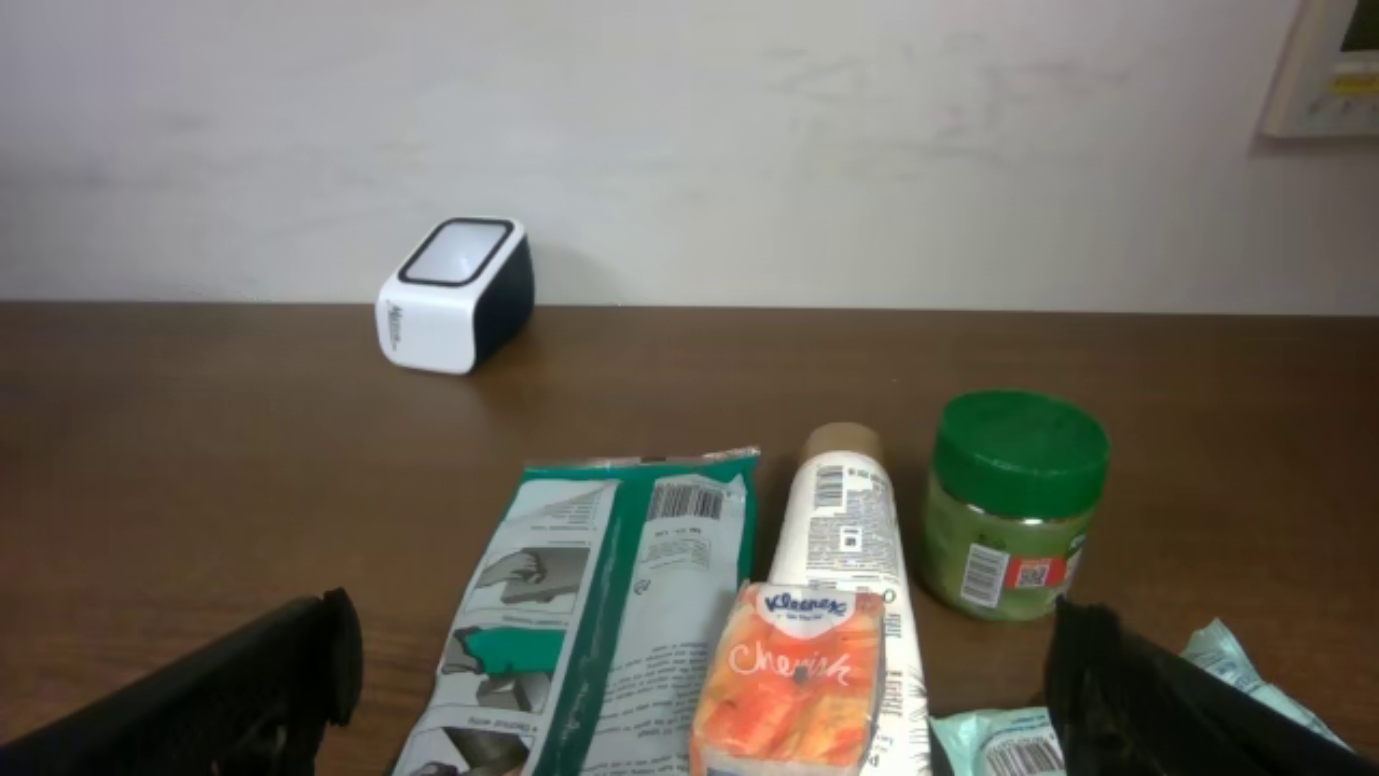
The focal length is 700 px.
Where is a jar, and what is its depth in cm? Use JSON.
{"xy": [1022, 449], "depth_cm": 27.6}
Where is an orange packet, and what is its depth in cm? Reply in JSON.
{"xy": [798, 671], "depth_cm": 22.6}
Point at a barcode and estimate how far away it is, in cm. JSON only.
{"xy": [983, 574], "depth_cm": 29.4}
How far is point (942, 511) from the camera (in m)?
0.30
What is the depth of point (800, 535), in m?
0.31
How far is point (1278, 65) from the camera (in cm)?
48.6
